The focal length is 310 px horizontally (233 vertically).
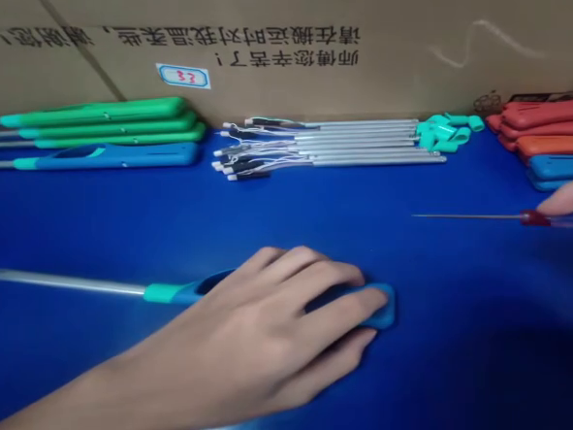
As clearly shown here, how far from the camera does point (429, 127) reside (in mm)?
312

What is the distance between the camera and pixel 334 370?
171 mm

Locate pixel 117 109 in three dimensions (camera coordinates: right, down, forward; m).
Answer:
(-0.154, -0.133, 0.316)

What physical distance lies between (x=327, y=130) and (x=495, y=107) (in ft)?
0.648

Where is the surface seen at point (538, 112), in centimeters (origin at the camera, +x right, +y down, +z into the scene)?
(24.8, -13.2, 25.6)

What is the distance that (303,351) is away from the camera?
0.141 metres

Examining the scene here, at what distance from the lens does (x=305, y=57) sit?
0.268 metres

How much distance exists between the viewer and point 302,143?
12.57 inches

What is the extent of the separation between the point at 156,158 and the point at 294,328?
0.253 meters

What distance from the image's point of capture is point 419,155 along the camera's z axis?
29.0cm

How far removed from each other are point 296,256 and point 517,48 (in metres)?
0.316

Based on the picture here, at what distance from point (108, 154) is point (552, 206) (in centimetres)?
35.9

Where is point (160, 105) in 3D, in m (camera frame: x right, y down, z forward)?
(-0.115, -0.136, 0.308)

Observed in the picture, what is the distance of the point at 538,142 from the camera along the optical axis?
0.247 meters

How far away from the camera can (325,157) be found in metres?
0.300

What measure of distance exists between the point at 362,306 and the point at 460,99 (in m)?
0.315

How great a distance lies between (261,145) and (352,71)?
132 mm

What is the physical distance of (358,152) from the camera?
302 millimetres
